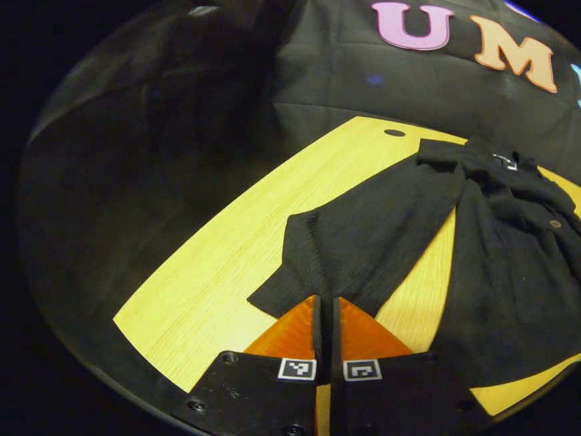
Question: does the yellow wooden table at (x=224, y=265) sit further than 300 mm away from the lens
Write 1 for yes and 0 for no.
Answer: 0

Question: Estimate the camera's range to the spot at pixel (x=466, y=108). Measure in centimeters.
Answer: ~42.6 cm.

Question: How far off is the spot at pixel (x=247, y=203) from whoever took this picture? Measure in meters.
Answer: ~0.241 m.

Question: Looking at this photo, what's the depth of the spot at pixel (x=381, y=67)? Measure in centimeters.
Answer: ~52.2 cm.

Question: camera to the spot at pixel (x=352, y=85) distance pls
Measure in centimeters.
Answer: ~62.3 cm.

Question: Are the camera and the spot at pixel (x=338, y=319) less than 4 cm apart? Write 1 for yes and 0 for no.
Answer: 0

